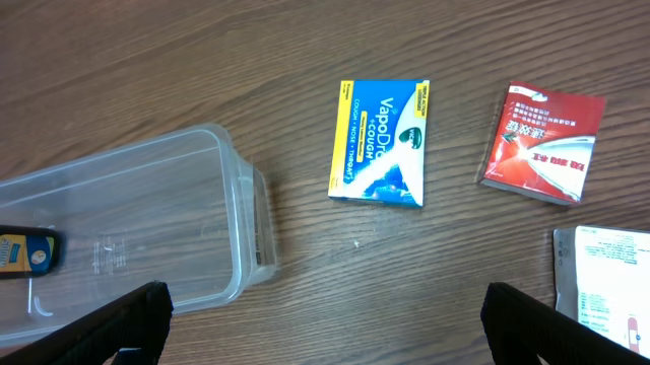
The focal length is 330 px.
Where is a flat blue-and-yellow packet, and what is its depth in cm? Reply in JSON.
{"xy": [379, 142], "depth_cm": 28.8}
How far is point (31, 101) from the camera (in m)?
0.441
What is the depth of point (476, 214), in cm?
28.4
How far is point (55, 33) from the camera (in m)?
0.460
